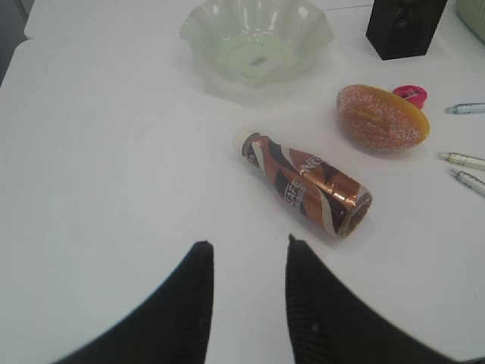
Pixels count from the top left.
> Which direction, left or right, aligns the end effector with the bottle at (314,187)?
right
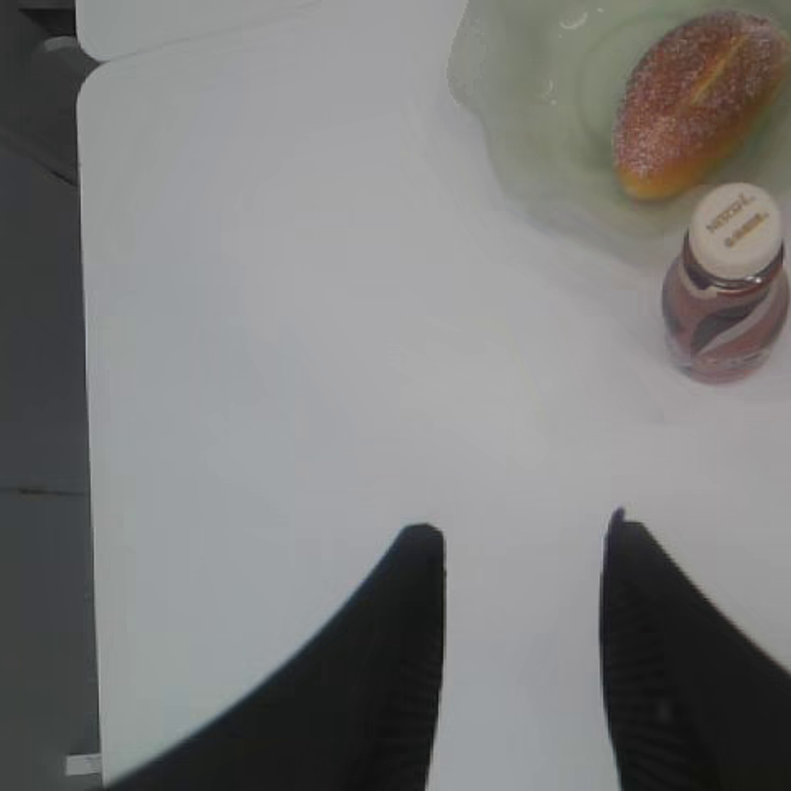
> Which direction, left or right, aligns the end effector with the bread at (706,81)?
right
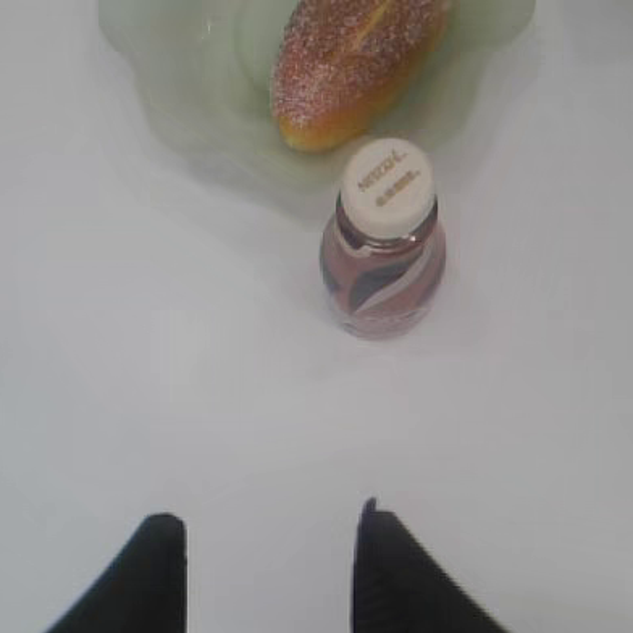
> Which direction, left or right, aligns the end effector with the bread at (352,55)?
right
